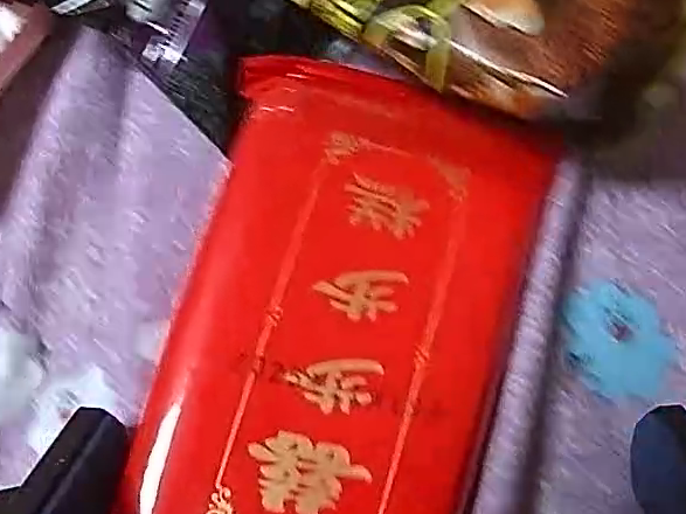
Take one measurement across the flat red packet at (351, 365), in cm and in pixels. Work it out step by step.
Real span ≈ 5.4 cm
Endpoints: (171, 322), (496, 400)
Apparent span = sqrt((496 - 171)^2 + (400 - 322)^2) = 334 px
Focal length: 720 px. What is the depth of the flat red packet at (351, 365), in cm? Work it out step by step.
Depth = focal length * real span / apparent span = 720 * 5.4 / 334 = 11.6 cm
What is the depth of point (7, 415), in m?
0.122
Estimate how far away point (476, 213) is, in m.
0.122
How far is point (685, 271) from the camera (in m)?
0.127
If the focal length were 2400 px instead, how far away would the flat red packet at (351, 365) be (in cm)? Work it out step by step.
Depth = focal length * real span / apparent span = 2400 * 5.4 / 334 = 38.8 cm
